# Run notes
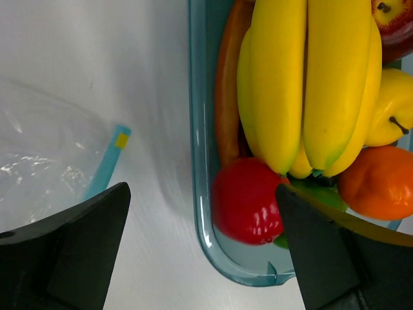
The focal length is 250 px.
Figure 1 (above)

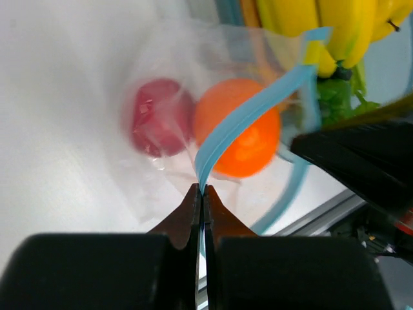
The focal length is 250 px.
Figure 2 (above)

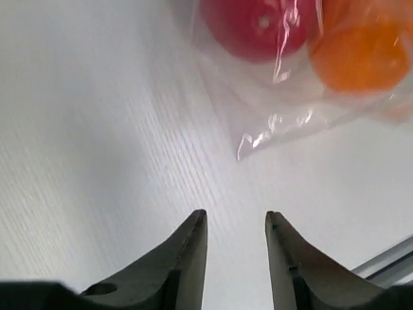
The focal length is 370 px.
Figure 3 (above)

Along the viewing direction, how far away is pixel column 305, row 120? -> Seen from the camera, pixel column 305, row 120 lies at a depth of 31.4 centimetres.
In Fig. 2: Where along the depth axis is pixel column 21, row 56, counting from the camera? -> Looking through the camera, pixel column 21, row 56 is about 25.7 centimetres away.
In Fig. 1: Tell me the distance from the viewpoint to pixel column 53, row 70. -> The distance between the lens and pixel column 53, row 70 is 22.9 centimetres.
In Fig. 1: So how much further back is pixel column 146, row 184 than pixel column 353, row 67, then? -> From the camera, pixel column 146, row 184 is more distant than pixel column 353, row 67 by 11.0 centimetres.
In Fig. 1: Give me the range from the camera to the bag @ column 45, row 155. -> The bag @ column 45, row 155 sits 23.6 centimetres from the camera.
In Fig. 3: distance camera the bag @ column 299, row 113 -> The bag @ column 299, row 113 has a depth from the camera of 31.1 centimetres.
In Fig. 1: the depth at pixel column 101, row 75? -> Seen from the camera, pixel column 101, row 75 lies at a depth of 24.2 centimetres.
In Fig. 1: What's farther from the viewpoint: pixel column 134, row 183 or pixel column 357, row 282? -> Comparing how far pixel column 134, row 183 and pixel column 357, row 282 are from the camera, the farther is pixel column 134, row 183.
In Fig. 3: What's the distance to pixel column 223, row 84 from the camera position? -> Along the camera's viewing axis, pixel column 223, row 84 is 28.8 centimetres out.
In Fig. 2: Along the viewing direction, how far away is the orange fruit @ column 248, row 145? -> Measured from the camera, the orange fruit @ column 248, row 145 is 18.9 centimetres away.
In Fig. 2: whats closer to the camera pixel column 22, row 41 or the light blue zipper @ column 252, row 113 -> When pixel column 22, row 41 and the light blue zipper @ column 252, row 113 are compared by distance to the camera, the closer is the light blue zipper @ column 252, row 113.
